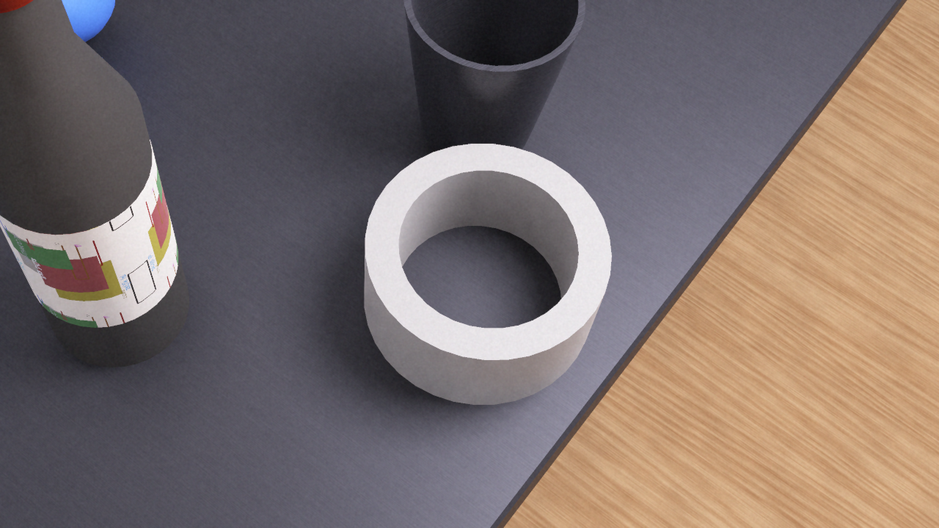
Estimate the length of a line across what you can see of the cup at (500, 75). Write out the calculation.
Actual size ~ 6.4 cm
Opposite edges: (414, 75), (558, 75)
Size in the image = 558 - 414 = 144 px
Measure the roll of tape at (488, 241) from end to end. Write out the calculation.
Actual size ~ 11.4 cm
Opposite edges: (485, 404), (490, 144)
Size in the image = sqrt((490 - 485)**2 + (404 - 144)**2) = 260 px
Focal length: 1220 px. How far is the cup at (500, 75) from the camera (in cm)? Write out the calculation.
Distance = focal length * actual size / size in the image = 1220 * 6.4 / 144 = 54.2 cm
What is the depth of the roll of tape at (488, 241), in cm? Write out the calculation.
Distance = focal length * actual size / size in the image = 1220 * 11.4 / 260 = 53.5 cm
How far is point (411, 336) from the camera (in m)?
0.494
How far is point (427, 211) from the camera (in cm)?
54.2
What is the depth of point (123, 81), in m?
0.418
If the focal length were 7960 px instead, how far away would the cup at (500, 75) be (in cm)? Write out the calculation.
Distance = focal length * actual size / size in the image = 7960 * 6.4 / 144 = 353.8 cm
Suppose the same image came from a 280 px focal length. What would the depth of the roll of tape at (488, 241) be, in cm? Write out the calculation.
Distance = focal length * actual size / size in the image = 280 * 11.4 / 260 = 12.3 cm
